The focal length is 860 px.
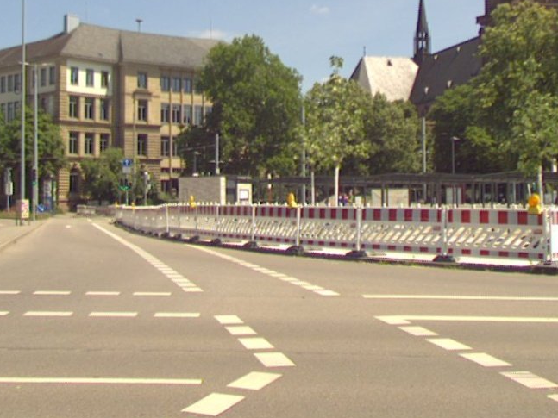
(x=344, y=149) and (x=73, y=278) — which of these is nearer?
(x=73, y=278)

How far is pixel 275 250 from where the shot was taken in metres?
21.4

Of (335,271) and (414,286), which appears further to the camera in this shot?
(335,271)

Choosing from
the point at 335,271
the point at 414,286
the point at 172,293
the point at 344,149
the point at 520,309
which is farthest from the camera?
the point at 344,149

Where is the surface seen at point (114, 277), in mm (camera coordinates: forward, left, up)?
(13672, 2644, -1068)

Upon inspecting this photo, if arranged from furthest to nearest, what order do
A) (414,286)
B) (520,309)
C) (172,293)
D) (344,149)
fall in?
(344,149)
(414,286)
(172,293)
(520,309)

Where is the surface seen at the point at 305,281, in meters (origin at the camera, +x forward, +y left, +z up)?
(13.44, -0.39, -1.07)

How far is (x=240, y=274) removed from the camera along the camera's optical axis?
1468 cm

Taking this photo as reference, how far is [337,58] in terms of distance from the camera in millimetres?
28145

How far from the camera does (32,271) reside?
14594mm

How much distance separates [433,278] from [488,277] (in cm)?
136

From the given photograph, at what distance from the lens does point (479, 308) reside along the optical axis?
33.7 feet

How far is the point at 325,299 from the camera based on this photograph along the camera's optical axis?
10.9 m

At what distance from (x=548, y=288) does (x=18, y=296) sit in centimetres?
748

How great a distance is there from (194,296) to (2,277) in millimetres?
3996

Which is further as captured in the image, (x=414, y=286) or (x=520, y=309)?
(x=414, y=286)

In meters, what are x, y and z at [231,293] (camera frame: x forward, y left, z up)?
(11.45, 0.64, -1.08)

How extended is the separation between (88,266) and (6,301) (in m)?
5.31

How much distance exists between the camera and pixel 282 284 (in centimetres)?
1284

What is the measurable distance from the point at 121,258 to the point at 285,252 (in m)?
4.44

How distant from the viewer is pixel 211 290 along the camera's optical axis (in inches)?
474

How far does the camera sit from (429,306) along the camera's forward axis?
34.1 feet

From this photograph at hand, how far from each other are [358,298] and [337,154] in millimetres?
17186
